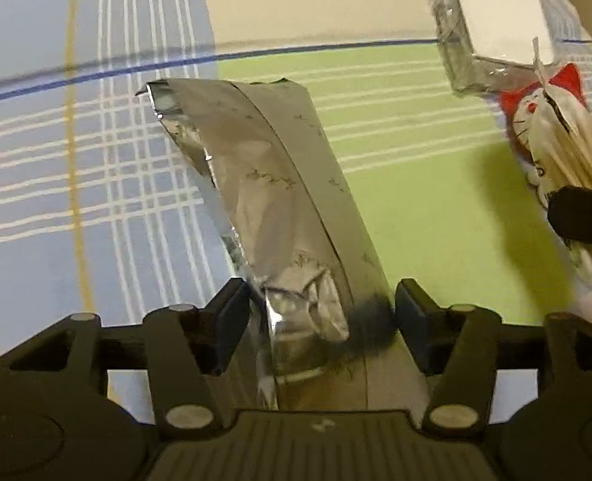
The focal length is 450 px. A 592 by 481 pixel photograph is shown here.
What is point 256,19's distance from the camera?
22.0cm

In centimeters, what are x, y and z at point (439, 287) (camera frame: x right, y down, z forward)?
(6.3, 2.2, 19.3)

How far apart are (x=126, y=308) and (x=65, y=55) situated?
0.129m

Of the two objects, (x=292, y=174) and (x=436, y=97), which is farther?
(x=436, y=97)

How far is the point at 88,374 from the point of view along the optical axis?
0.074m

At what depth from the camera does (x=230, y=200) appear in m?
0.126

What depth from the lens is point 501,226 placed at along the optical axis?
0.210 metres

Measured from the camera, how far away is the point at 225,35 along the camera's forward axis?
213 mm

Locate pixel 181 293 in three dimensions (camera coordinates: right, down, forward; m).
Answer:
(-0.045, 0.021, 0.172)

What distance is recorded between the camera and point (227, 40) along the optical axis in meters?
0.213

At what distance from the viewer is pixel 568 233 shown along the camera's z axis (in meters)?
0.138

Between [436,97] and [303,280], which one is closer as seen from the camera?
[303,280]

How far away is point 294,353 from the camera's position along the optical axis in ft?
0.382

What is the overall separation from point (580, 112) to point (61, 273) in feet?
0.674

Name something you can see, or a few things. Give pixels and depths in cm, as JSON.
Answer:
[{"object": "silver foil pouch", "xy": [287, 207], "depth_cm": 13.0}, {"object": "checked tablecloth", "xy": [33, 135], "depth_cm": 17.7}]

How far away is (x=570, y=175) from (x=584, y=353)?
8.4 cm

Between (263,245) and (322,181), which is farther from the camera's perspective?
(322,181)

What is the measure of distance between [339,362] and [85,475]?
8.2cm
